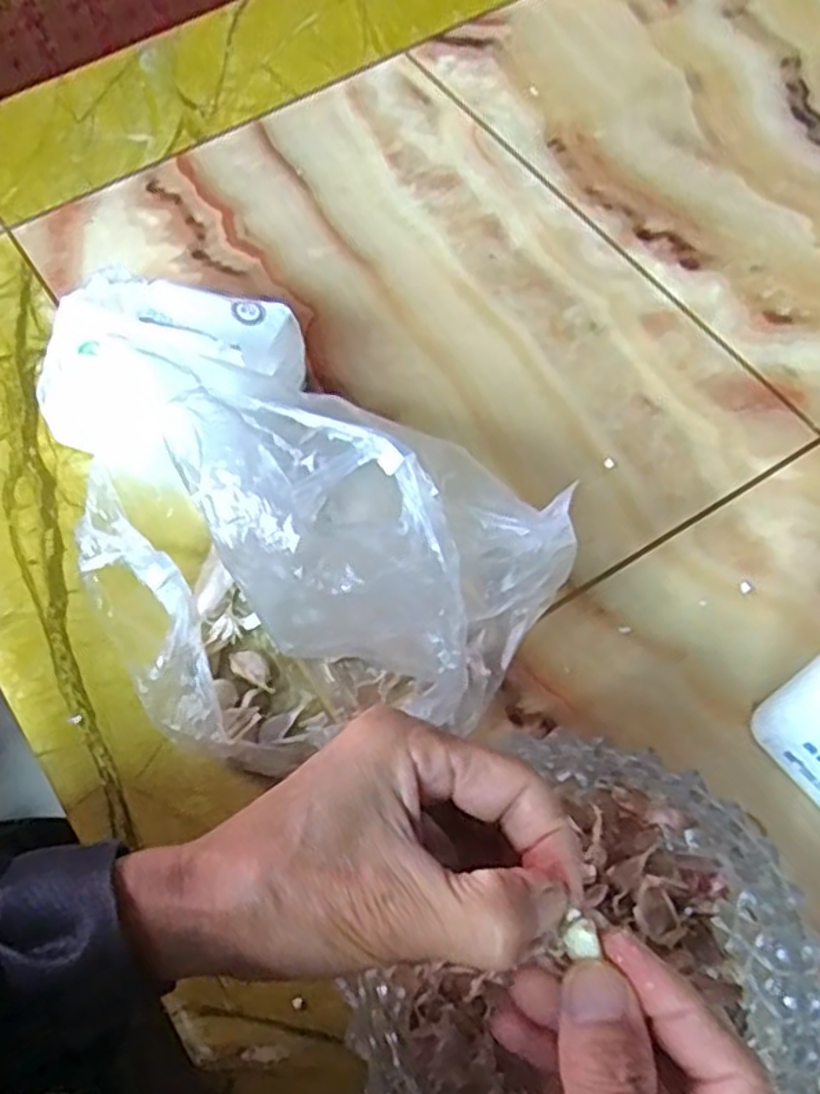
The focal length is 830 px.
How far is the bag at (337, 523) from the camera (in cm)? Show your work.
Opposite edges: (76, 526), (574, 526)
Actual size ≈ 22.7 cm
Size in pixels = 574 - 76 = 498 px
Distance = focal length * actual size / size in pixels = 830 * 22.7 / 498 = 37.8 cm
